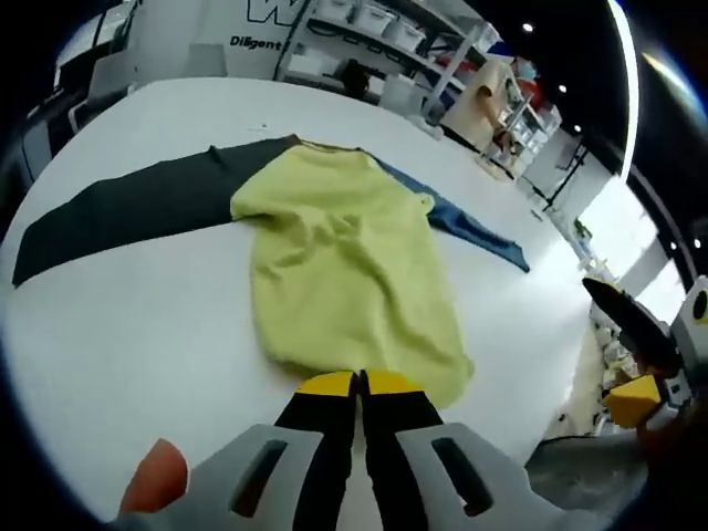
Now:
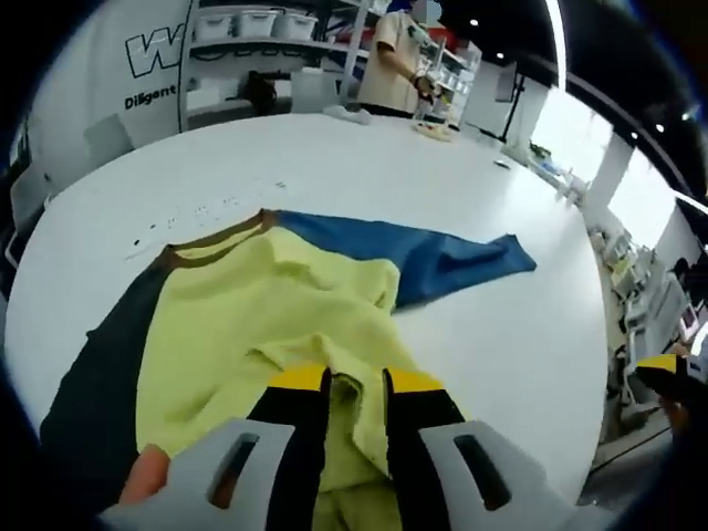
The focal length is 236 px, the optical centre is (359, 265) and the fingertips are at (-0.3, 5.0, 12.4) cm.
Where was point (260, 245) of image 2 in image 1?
[359, 156]
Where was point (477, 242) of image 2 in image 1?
[489, 229]
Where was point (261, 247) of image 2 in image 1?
[359, 157]
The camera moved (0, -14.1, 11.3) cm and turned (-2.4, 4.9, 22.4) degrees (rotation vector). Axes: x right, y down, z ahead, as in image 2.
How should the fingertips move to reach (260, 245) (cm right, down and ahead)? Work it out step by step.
Same point in image 1: (359, 156)
Lens distortion: too large to triangulate
Depth by eye ≈ 20.5 cm
Right of the camera ≈ -9.2 cm
Down from the camera ≈ -1.9 cm
From the fingertips = (right, down, depth) - fingertips = (-9.2, -1.9, 20.5) - (-0.3, 5.0, 12.4) = (-8.9, -6.9, 8.1) cm
Between the fingers? no
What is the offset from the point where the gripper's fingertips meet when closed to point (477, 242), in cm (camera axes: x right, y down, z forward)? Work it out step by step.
Same point in image 1: (489, 229)
Lens distortion: too large to triangulate
Depth by eye ≈ 31.2 cm
Right of the camera ≈ 17.2 cm
Down from the camera ≈ -3.3 cm
From the fingertips = (right, down, depth) - fingertips = (17.2, -3.3, 31.2) - (-0.3, 5.0, 12.4) = (17.5, -8.3, 18.8) cm
Between the fingers? no
